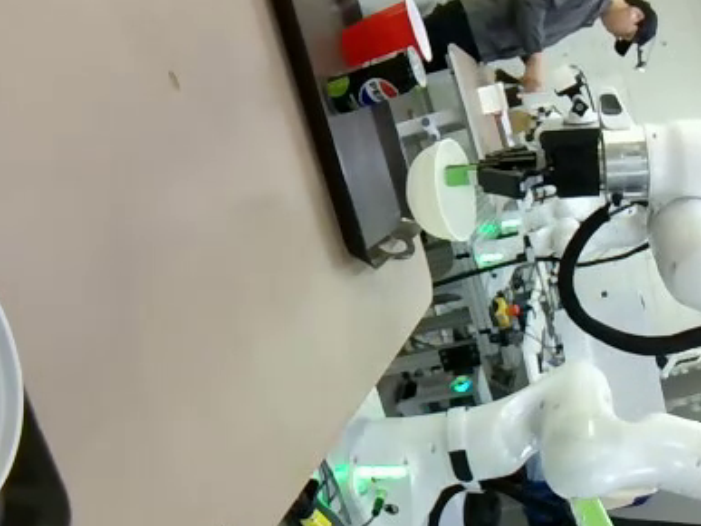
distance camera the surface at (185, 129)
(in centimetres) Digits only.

53

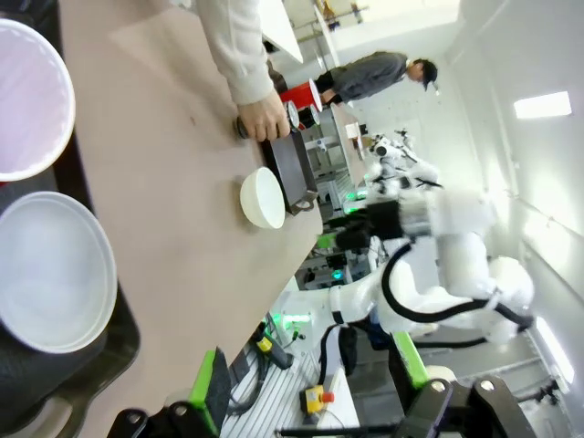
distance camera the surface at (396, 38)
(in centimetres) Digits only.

339

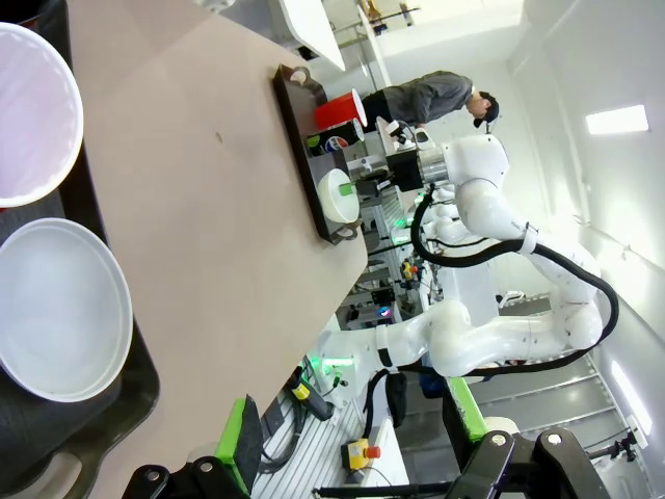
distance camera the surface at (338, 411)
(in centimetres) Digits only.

104

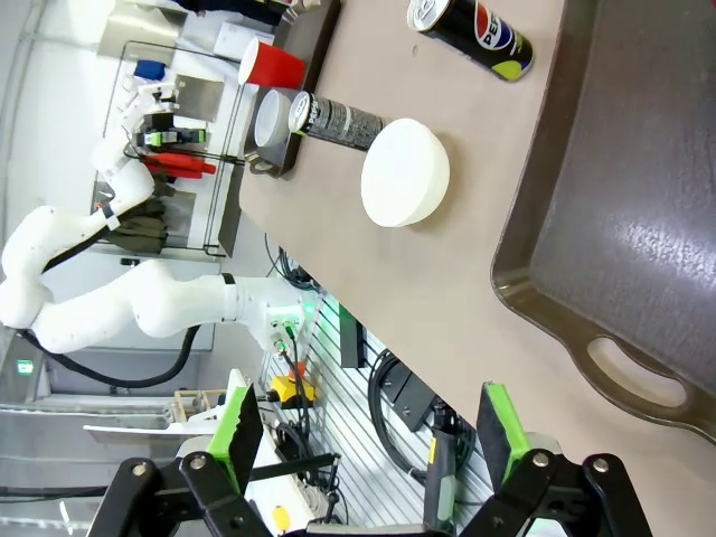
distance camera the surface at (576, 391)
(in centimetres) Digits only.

28

